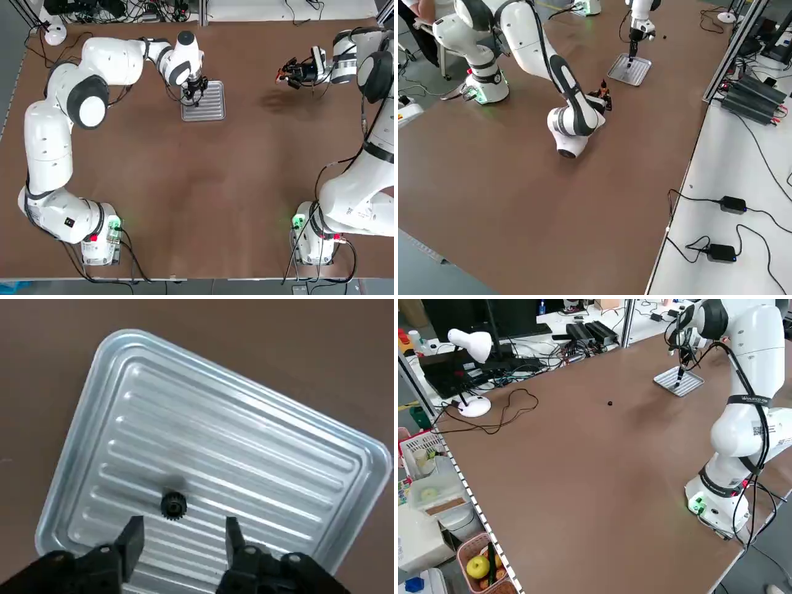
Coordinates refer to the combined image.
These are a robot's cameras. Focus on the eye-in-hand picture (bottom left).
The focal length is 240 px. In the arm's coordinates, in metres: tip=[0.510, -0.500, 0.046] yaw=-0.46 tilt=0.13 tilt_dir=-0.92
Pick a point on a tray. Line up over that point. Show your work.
Tray: at (122, 354)
Going straight down, the gripper lands at: (183, 504)
Error right in the picture: about -0.042 m
Error up in the picture: about 0.116 m
Picture right, in the arm's axes = (cos(yaw), sin(yaw)) = (cos(-0.46), sin(-0.46)) = (0.896, -0.444)
Picture up, in the arm's axes = (-sin(yaw), cos(yaw)) = (0.444, 0.896)
Move = error right * picture right + error up * picture up = -0.042 * (0.896, -0.444) + 0.116 * (0.444, 0.896) = (0.014, 0.123) m
Goal = tip + move = (0.510, -0.500) + (0.014, 0.123) = (0.524, -0.377) m
Distance to move = sqrt(0.014^2 + 0.123^2) = 0.124 m
Lined up before the move (within 0.02 m)? 0.124 >= 0.02, so no
